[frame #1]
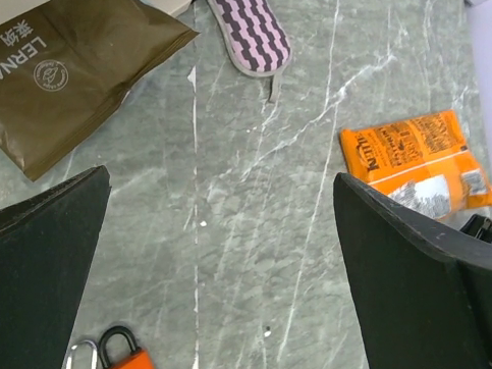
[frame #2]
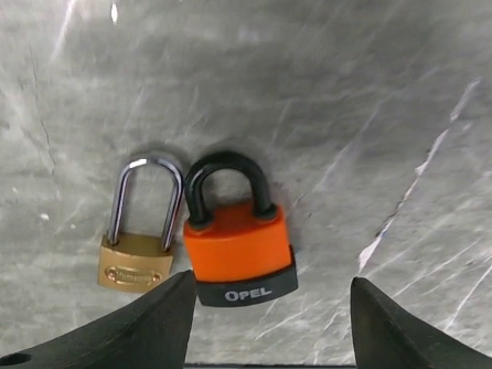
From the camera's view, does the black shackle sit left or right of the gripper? left
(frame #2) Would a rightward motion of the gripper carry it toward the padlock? no
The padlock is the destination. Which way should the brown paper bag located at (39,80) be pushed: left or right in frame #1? right
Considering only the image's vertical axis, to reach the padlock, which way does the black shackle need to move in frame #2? down
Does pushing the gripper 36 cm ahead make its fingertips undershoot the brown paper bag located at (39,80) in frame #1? no
